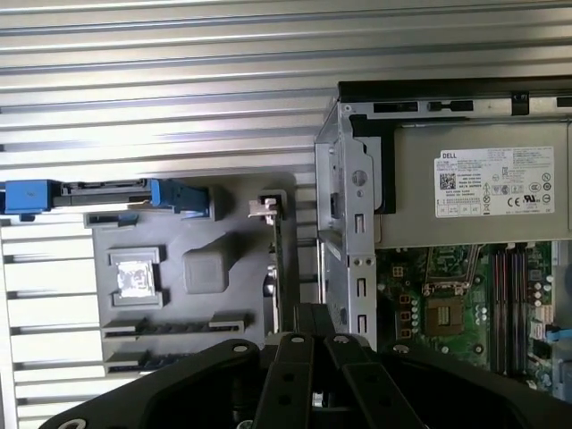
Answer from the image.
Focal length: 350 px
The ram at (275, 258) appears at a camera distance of 29.6 cm.
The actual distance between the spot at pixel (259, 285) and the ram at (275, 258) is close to 8.8 cm.
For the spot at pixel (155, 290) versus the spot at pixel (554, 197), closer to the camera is the spot at pixel (554, 197).
